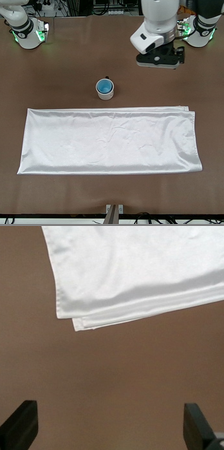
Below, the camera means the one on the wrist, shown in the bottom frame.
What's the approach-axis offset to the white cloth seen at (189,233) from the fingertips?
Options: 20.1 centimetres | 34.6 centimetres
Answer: 34.6 centimetres
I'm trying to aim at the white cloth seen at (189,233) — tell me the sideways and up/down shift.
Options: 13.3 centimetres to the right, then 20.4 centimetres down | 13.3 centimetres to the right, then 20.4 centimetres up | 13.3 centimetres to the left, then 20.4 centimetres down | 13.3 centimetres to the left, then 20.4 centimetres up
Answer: 13.3 centimetres to the right, then 20.4 centimetres up
